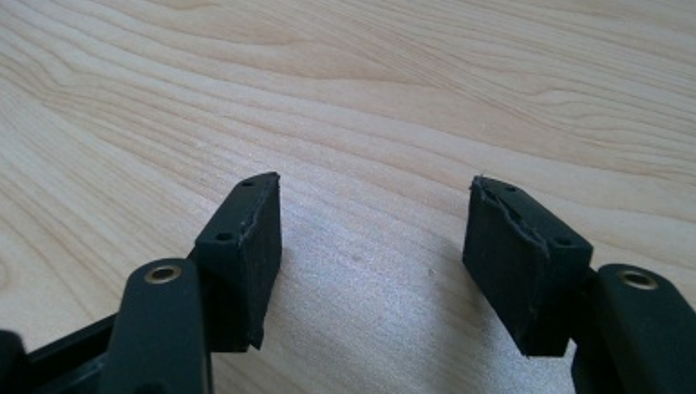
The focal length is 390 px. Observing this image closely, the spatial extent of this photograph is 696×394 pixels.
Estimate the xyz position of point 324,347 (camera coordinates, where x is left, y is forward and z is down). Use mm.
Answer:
(6, 94, 36)

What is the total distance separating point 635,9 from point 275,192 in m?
0.205

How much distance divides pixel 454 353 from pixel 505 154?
69mm

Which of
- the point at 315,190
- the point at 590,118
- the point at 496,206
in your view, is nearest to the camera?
the point at 496,206

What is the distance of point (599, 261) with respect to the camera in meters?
0.110

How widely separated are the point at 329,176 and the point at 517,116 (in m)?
0.073

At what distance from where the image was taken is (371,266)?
0.106 metres

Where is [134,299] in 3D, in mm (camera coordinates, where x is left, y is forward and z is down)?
(33, 60, 16)

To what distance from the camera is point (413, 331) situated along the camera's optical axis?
0.317ft

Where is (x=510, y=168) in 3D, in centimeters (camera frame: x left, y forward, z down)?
(-5.3, 12.8, -0.9)

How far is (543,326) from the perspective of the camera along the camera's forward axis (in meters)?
0.067

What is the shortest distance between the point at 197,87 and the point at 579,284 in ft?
0.443

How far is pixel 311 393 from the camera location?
0.088m

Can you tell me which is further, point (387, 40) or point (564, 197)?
point (387, 40)

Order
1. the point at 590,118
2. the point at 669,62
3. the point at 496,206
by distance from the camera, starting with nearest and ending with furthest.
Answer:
the point at 496,206 → the point at 590,118 → the point at 669,62

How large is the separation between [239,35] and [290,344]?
13.0 cm

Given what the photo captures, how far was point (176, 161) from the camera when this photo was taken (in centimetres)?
12.4

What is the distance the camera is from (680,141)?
0.138 metres

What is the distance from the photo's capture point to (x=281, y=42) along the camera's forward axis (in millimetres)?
163

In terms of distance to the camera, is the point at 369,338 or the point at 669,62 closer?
the point at 369,338

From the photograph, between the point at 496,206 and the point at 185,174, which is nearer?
the point at 496,206

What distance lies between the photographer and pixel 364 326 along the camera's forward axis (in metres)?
0.097

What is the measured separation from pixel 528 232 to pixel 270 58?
0.123 meters
